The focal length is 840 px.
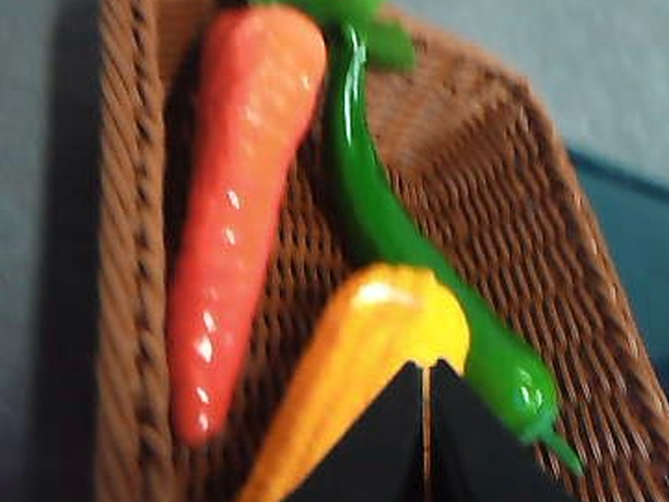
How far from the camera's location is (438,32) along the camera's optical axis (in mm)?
348

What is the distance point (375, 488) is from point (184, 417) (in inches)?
5.93

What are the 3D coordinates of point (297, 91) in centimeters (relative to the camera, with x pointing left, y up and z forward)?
(1.2, 5.2, 27.3)

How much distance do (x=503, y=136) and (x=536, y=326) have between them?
0.090 m

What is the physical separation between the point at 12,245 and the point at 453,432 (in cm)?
19.7

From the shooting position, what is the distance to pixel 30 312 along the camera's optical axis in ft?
0.840

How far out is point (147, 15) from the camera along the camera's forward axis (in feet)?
0.811

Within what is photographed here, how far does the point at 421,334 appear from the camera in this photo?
24.9cm

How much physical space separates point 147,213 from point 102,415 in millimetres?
51

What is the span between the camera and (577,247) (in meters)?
0.326

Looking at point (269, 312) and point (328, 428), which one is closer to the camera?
point (328, 428)

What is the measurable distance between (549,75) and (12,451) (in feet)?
1.351

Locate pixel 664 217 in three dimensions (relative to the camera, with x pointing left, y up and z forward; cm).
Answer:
(-20.7, 2.0, 51.0)

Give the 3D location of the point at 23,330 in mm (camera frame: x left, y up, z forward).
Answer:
(86, -22, 252)

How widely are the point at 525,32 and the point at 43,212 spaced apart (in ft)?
1.237

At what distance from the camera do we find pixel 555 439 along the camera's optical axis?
28.3cm

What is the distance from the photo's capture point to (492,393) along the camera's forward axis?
11.06 inches

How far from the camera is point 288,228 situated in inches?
12.24

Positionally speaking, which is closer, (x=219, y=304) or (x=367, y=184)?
(x=219, y=304)

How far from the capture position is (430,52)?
34.3 cm

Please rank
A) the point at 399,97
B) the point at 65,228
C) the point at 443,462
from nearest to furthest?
the point at 443,462
the point at 65,228
the point at 399,97

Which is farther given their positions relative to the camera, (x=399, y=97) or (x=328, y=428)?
(x=399, y=97)

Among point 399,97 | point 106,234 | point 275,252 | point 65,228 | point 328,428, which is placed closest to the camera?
point 106,234
